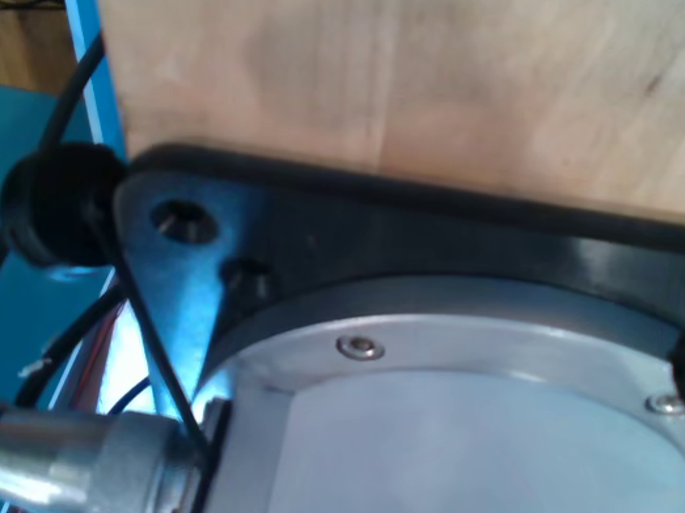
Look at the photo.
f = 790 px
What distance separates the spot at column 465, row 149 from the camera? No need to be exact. 13 centimeters.
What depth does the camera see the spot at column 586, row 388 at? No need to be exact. Its depth is about 14 centimeters.
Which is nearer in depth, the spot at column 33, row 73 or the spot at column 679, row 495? The spot at column 679, row 495.
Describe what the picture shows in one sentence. A slightly blurry close-up shows a dark plate and a curved silver metal part with screws, with black cables and a metal cylinder at the left and a pale wooden surface above.
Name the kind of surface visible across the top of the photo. Light-coloured wood
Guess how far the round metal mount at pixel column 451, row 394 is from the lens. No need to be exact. About 13 centimeters.
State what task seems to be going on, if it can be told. Unclear; no task is evident
